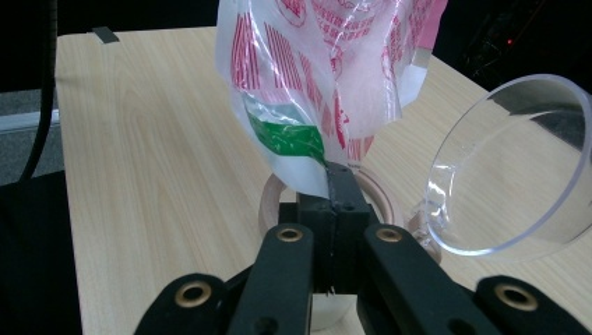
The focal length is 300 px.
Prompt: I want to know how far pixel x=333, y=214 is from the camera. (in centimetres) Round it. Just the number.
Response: 8

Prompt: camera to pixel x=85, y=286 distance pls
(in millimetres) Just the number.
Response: 202

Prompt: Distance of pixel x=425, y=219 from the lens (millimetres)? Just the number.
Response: 157

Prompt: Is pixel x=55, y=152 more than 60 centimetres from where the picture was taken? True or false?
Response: true

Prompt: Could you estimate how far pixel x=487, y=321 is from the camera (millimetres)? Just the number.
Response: 49

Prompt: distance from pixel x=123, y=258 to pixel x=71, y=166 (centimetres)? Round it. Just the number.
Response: 11

